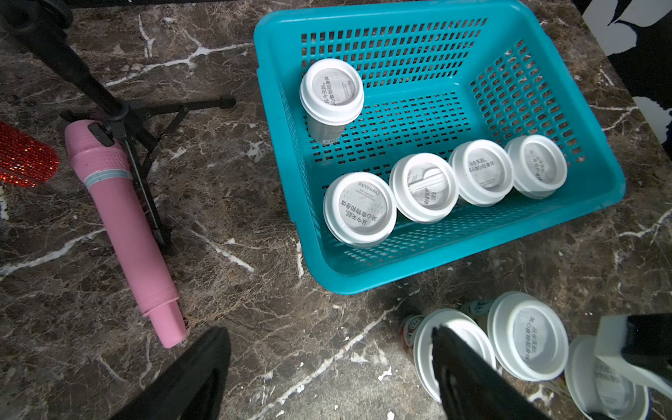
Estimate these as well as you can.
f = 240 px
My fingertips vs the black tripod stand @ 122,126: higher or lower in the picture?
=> lower
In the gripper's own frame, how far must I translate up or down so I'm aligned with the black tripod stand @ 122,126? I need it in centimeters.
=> up: 5.1 centimetres
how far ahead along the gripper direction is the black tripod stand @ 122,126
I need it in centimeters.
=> around 15.7 centimetres
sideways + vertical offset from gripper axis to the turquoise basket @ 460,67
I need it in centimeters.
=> right: 20.0 centimetres / up: 10.0 centimetres
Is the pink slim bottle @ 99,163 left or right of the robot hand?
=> left
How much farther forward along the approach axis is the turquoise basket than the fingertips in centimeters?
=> around 34.7 centimetres
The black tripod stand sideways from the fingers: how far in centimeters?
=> left: 18.7 centimetres
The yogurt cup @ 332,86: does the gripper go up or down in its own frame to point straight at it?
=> up
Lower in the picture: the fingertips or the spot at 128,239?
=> the fingertips
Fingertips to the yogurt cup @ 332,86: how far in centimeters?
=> around 23.3 centimetres
